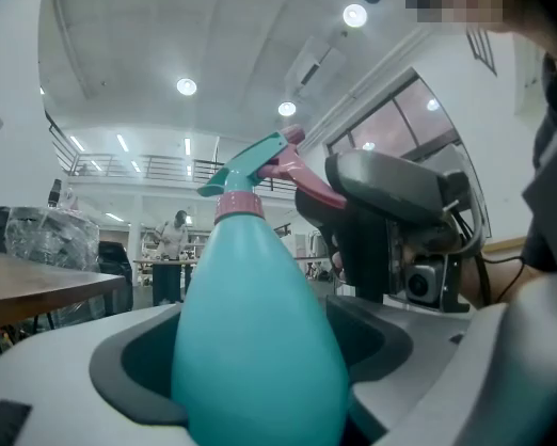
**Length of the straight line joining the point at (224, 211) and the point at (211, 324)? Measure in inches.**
Between the point at (224, 211) and the point at (211, 324), the distance is 2.3 inches.

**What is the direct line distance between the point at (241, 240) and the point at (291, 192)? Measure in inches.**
The 3D distance between the point at (241, 240) and the point at (291, 192) comes to 192.2 inches.

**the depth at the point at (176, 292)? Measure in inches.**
From where the picture was taken, the point at (176, 292) is about 72.3 inches away.

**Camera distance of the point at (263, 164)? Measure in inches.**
The z-distance from the camera to the point at (263, 164) is 5.4 inches.

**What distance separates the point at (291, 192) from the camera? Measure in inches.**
In this image, the depth of the point at (291, 192) is roughly 190.7 inches.

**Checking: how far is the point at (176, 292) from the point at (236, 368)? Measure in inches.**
A string stretched from the point at (176, 292) to the point at (236, 368) would measure 96.0 inches.

